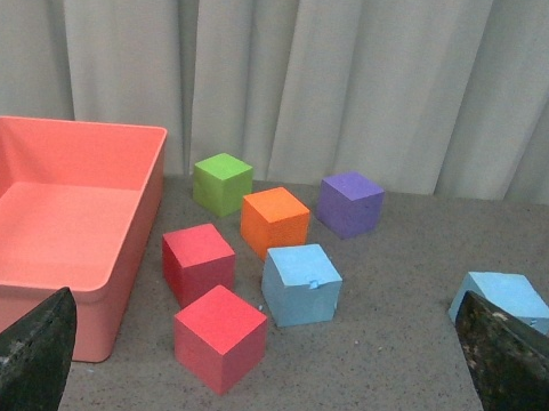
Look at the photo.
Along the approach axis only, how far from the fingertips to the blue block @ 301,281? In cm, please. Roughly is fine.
28 centimeters
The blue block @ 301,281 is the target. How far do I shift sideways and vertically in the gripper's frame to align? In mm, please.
70 millimeters to the right and 200 millimeters down
